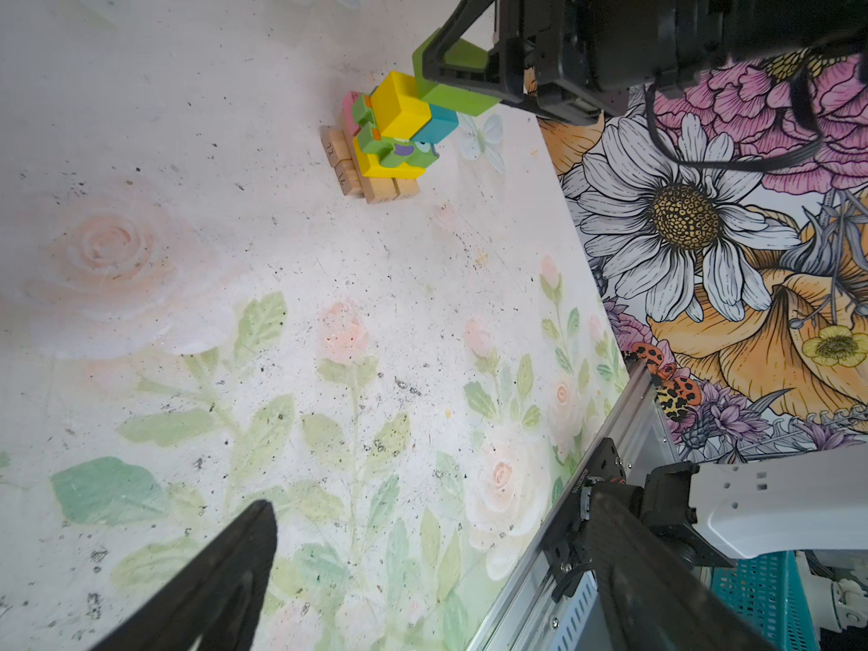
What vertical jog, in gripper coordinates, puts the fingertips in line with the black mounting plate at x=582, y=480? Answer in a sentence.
In the gripper's own frame, the vertical correction needed to align with the black mounting plate at x=582, y=480 is 11.9 in down.
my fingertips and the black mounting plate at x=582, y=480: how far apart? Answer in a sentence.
From the fingertips, the distance to the black mounting plate at x=582, y=480 comes to 17.6 in.
